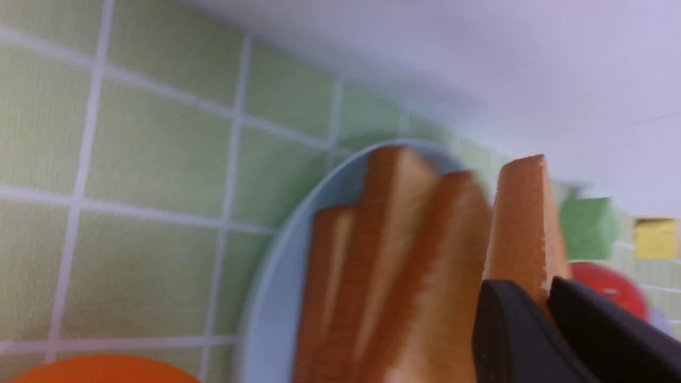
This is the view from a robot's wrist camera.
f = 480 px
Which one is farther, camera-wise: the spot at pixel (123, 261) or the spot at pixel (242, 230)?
That's the spot at pixel (242, 230).
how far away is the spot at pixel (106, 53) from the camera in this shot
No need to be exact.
14cm or so.
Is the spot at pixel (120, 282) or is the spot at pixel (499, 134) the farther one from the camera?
The spot at pixel (499, 134) is further away.
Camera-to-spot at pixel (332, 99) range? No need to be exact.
Close to 21cm.
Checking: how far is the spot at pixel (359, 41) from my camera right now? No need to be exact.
19cm from the camera.
